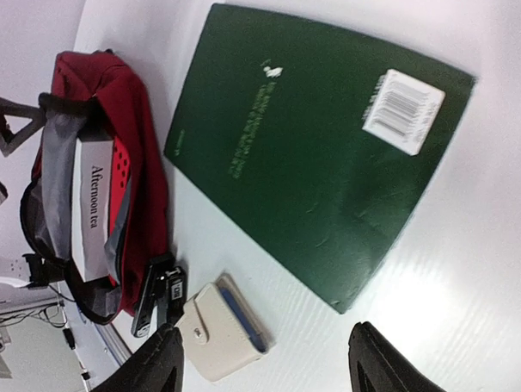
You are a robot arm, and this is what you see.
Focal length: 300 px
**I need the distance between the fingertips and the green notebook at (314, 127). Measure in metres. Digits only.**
0.118

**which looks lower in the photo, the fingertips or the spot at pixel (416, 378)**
the spot at pixel (416, 378)

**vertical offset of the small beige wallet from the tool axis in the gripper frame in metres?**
0.143 down

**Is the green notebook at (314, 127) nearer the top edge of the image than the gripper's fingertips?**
yes

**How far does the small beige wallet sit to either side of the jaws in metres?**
0.045 to the left

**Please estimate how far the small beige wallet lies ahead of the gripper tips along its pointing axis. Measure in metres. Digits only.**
0.087

